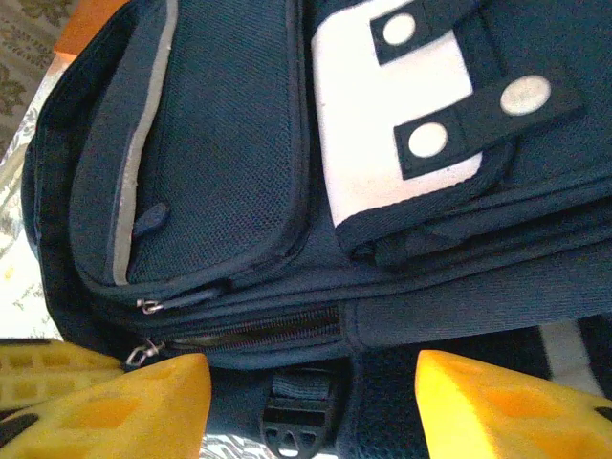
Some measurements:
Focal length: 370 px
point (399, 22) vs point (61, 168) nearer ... point (399, 22)
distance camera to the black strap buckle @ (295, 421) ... 140 millimeters
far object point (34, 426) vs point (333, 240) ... point (333, 240)
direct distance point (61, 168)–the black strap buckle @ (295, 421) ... 229 millimeters
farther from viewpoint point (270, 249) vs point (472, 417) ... point (270, 249)
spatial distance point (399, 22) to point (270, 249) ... 117 millimeters
